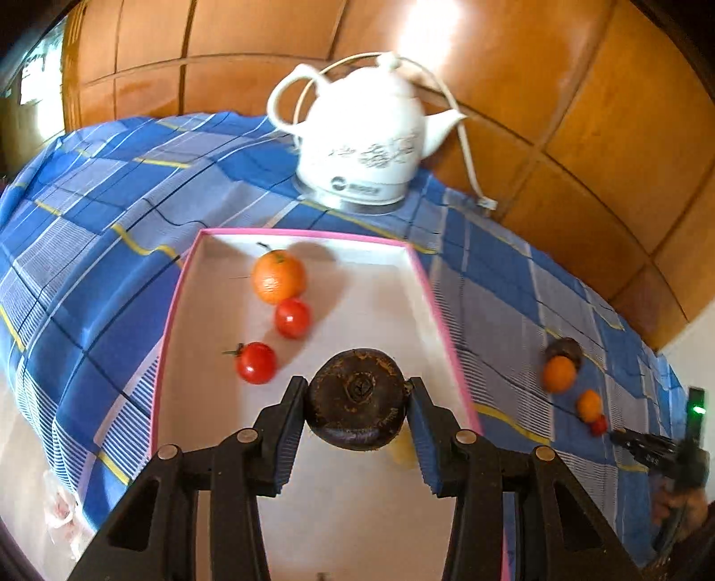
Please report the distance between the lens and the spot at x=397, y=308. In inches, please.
9.1 inches

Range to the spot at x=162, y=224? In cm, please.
22.0 centimeters

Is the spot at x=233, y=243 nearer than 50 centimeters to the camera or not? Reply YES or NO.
YES

